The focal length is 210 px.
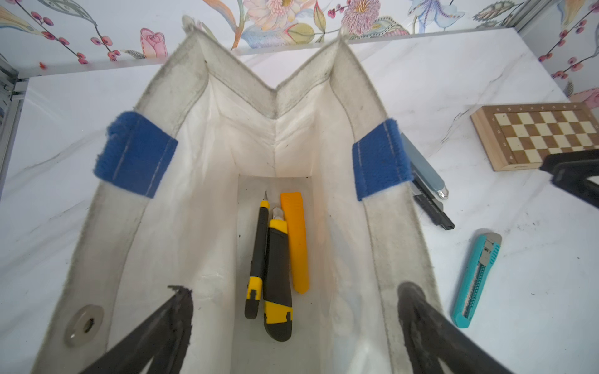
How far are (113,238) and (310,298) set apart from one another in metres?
0.259

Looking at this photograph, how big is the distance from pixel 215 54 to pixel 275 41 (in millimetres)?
409

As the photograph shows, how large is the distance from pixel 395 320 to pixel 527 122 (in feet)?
1.718

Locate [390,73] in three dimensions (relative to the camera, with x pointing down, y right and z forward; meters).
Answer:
(-0.223, 0.206, 0.460)

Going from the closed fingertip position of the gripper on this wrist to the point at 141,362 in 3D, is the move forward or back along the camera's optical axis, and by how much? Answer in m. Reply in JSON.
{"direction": "back", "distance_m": 0.030}

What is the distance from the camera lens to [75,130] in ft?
1.167

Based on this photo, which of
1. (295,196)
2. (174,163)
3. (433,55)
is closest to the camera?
(174,163)

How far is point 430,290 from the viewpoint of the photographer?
0.105 m

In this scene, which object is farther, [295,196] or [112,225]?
[295,196]

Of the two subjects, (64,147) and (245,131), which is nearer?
(245,131)

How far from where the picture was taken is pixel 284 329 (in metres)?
0.250

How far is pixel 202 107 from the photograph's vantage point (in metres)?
0.157

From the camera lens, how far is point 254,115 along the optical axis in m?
0.160

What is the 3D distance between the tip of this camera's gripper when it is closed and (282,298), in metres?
0.184

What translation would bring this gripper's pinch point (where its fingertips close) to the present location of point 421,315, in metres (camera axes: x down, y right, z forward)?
(-0.003, 0.047, -0.016)

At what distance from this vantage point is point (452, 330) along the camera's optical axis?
69 millimetres

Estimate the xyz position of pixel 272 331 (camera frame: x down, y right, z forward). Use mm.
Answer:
(164, -28, 247)

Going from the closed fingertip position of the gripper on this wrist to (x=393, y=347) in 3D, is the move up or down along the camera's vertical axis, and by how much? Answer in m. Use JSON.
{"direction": "down", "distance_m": 0.030}

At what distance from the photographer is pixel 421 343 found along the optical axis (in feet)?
0.265

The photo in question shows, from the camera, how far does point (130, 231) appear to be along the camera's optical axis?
112 mm

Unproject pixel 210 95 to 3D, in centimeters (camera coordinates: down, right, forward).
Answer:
(-6.3, -6.7, 16.4)

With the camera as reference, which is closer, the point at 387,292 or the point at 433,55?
the point at 387,292

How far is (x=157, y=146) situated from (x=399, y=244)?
149 millimetres

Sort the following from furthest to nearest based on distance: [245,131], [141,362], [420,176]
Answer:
[420,176] → [245,131] → [141,362]

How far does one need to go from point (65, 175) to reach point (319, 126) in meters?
0.412

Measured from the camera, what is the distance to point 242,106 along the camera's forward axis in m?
0.159

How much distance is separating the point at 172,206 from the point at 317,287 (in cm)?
23.5
